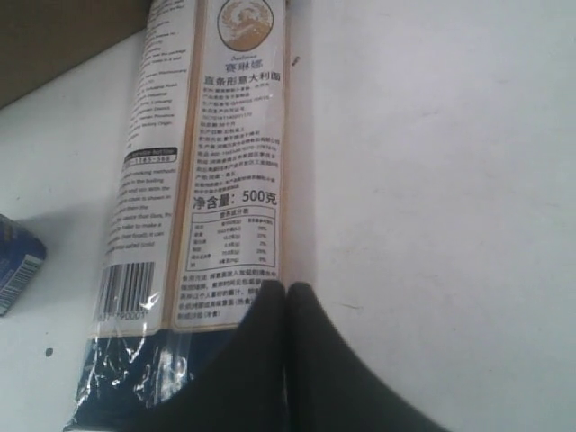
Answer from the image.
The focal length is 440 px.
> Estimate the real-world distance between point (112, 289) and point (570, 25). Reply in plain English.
Point (112, 289) and point (570, 25) sit about 9.5 inches from each other.
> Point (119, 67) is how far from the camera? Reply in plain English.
Point (119, 67) appears at a camera distance of 11.6 inches.
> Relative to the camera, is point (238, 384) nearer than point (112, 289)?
yes
